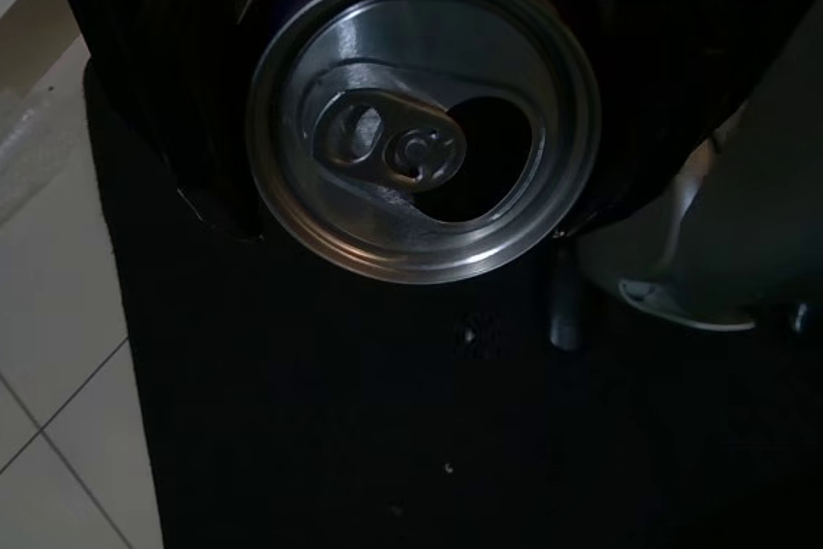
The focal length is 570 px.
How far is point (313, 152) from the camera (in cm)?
8.3
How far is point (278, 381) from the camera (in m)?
0.637
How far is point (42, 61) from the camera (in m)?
0.704
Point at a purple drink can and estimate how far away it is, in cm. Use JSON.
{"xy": [421, 117], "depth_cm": 8.0}
